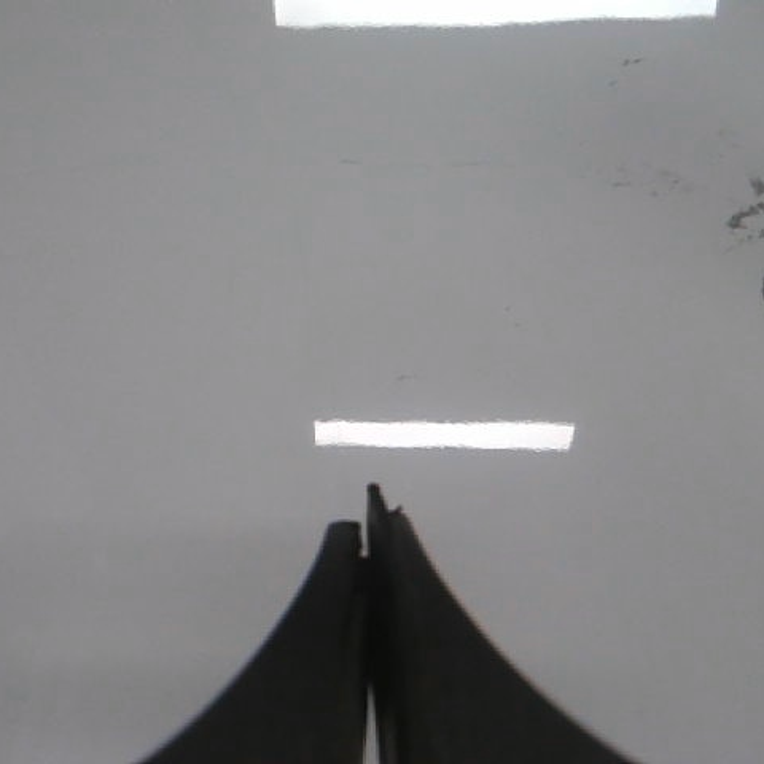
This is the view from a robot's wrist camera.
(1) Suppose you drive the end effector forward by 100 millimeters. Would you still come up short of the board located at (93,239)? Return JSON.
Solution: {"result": true}
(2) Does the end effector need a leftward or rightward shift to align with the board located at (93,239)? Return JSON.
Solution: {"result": "left"}
